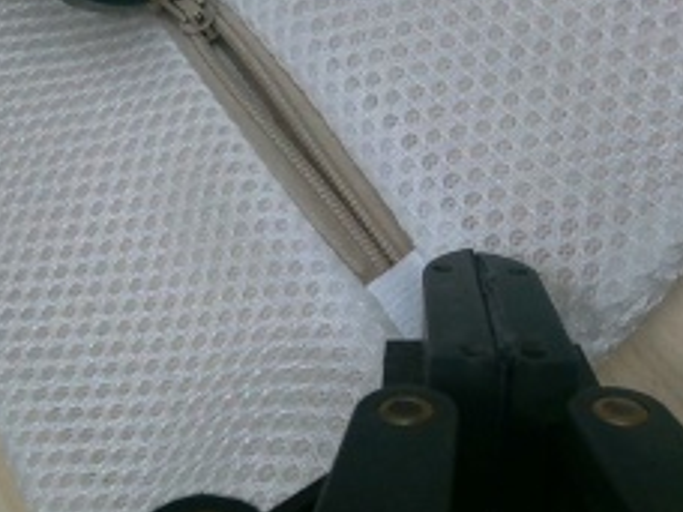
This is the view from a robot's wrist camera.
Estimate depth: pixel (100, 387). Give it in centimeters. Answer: 13.1 cm
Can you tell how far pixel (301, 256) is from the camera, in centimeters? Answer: 12.2 cm
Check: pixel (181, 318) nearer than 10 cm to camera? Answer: No
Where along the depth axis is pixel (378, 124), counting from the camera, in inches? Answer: 4.7 in
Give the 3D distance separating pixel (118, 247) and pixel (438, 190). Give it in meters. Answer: 0.065 m
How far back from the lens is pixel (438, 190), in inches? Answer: 4.5 in
